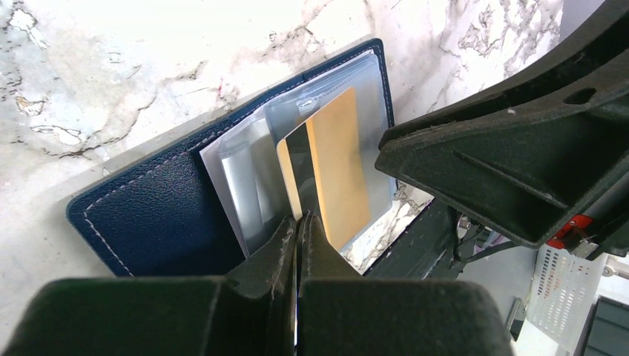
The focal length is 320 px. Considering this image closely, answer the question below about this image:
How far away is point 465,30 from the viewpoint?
0.829ft

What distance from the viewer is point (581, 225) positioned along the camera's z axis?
0.136 m

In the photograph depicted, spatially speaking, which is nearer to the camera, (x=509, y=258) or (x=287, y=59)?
(x=287, y=59)

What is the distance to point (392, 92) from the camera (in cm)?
20.0

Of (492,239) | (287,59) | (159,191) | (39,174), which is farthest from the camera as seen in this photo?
(492,239)

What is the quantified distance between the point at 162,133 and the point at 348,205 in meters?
0.102

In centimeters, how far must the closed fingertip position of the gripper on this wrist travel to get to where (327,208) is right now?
2.0

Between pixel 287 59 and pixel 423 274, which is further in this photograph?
pixel 423 274

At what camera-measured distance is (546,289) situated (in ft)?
2.405

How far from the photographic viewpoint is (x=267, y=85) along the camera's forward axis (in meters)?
0.136

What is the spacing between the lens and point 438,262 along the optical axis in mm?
309

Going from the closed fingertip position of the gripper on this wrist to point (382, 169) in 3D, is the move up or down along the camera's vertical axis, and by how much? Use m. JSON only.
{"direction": "up", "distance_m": 0.025}

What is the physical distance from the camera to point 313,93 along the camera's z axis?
0.146 metres

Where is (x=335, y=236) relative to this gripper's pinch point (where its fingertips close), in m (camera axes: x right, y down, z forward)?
(0.017, 0.012, 0.028)

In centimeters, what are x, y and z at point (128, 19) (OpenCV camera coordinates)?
(-5.7, -4.9, 9.6)

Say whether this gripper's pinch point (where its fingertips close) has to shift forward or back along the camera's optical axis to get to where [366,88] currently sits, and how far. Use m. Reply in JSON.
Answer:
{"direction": "forward", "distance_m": 0.020}

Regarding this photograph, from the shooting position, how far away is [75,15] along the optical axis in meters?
0.088

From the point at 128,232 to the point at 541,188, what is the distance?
16.0 cm

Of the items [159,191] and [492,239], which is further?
[492,239]

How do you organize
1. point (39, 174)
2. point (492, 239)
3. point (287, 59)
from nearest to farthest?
point (39, 174), point (287, 59), point (492, 239)

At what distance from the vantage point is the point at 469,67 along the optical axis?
0.895 feet

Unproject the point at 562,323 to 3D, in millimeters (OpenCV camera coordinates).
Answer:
(572, 332, 742)

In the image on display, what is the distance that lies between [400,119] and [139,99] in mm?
158

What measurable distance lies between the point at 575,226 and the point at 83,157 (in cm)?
18.8

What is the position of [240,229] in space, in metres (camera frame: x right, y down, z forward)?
(-0.031, 0.019, 0.130)

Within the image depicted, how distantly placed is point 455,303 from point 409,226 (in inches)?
9.26

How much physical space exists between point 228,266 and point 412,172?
0.307 ft
